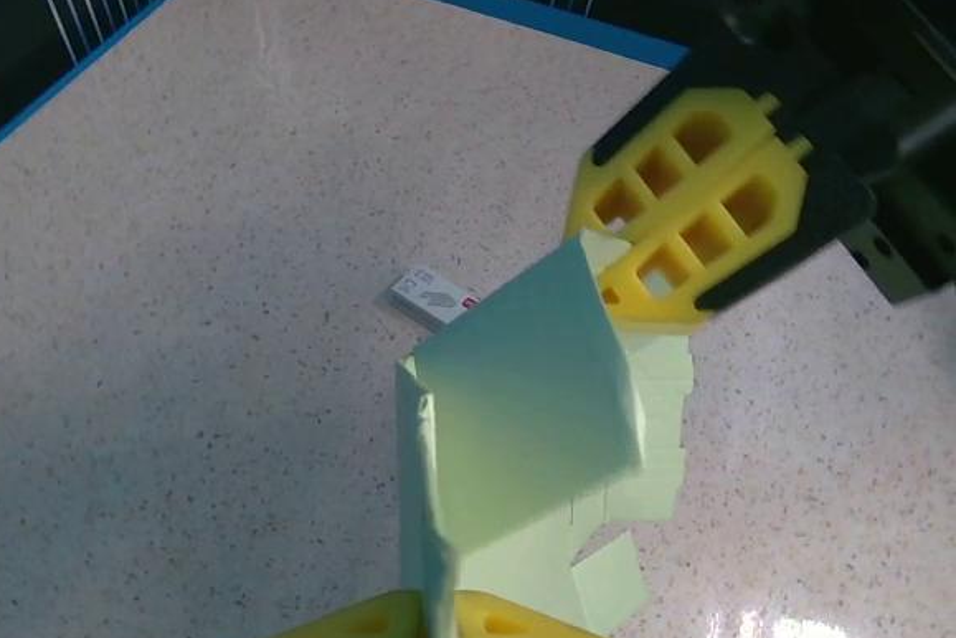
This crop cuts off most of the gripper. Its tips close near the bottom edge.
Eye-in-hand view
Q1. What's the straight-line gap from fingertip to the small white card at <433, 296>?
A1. 33.0 cm.

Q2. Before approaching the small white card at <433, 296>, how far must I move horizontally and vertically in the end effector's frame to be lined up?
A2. 0.4 cm to the left and 6.2 cm down.

